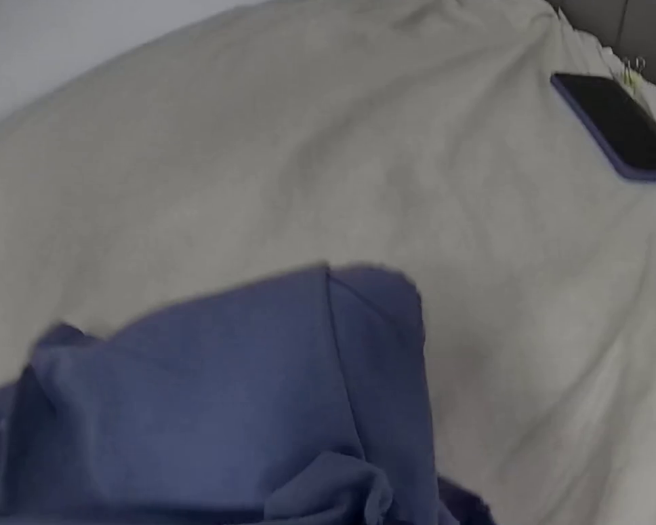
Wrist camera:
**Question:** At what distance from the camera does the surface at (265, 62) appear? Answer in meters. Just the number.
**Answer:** 0.44

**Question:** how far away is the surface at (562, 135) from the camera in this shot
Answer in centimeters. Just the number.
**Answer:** 26

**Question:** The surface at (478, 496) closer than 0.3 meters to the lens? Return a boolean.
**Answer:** true

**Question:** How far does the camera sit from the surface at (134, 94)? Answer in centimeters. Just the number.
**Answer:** 49

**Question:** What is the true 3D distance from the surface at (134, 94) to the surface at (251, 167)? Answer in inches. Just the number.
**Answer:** 14

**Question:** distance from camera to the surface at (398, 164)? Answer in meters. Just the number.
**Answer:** 0.25

